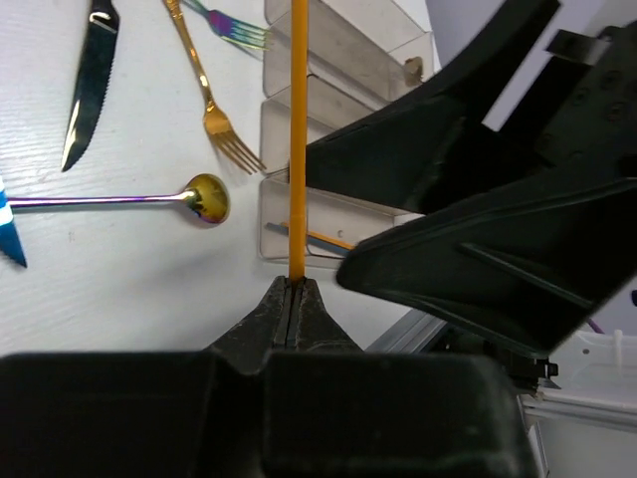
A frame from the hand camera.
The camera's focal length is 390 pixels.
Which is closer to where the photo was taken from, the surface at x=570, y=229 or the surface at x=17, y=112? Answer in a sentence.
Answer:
Pretty sure it's the surface at x=570, y=229.
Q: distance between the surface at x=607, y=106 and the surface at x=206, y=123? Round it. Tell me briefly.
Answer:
About 11 inches, straight-line.
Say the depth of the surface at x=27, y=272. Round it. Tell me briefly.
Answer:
Looks like 9 inches.
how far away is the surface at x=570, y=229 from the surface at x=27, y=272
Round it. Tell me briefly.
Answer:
Roughly 10 inches.
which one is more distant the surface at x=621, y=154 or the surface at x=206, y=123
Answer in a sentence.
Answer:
The more distant is the surface at x=206, y=123.
